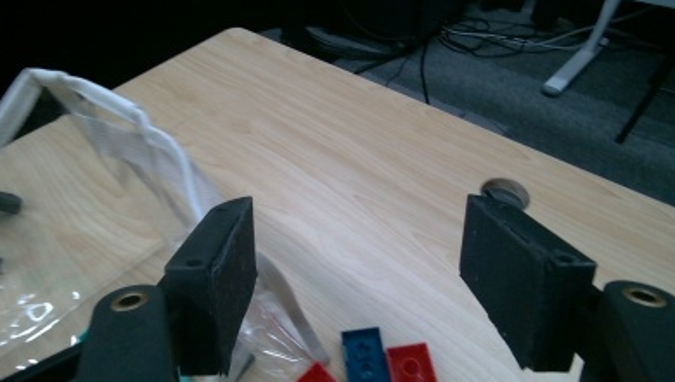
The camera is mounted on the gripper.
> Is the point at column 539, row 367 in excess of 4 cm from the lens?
Yes.
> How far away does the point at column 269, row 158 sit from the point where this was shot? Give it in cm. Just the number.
45.1
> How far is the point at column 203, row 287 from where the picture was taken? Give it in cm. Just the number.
6.6
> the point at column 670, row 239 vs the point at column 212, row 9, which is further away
point at column 212, row 9
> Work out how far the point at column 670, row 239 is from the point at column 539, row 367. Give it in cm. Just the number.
38.9
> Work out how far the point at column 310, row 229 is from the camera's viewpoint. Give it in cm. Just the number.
38.1
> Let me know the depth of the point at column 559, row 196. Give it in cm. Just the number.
39.3
